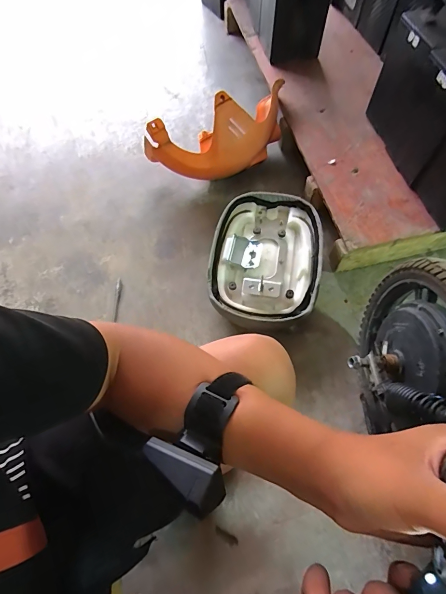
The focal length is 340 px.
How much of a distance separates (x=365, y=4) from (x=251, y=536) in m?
1.682

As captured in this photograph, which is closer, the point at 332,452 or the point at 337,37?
the point at 332,452

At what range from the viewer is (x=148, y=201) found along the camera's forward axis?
1.068 metres

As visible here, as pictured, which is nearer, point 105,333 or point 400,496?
point 400,496

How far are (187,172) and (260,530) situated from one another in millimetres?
921

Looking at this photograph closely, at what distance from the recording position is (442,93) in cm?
75.1

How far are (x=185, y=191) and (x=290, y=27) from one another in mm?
627

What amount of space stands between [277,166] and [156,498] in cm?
100.1

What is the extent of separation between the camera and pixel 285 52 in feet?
3.792

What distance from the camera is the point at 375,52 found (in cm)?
120.5

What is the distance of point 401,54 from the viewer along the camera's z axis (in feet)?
2.813

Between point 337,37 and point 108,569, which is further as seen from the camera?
point 337,37

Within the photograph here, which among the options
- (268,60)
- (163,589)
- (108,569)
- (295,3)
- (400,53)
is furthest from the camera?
(268,60)

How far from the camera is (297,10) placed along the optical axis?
1056 millimetres

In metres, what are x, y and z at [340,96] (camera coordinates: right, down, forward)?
(0.379, -0.649, 1.109)

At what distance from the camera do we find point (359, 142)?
3.287 ft

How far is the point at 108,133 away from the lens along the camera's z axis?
1.198 m

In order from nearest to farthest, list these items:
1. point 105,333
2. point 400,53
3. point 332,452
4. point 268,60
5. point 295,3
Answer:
1. point 332,452
2. point 105,333
3. point 400,53
4. point 295,3
5. point 268,60

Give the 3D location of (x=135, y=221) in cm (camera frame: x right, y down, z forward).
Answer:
(-26.7, -23.3, 104.8)

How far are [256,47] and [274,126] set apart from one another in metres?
0.395

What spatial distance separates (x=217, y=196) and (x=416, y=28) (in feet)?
2.064

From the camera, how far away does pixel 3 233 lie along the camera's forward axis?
3.455ft

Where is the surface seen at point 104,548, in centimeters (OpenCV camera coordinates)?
(-12.9, 27.3, 37.2)
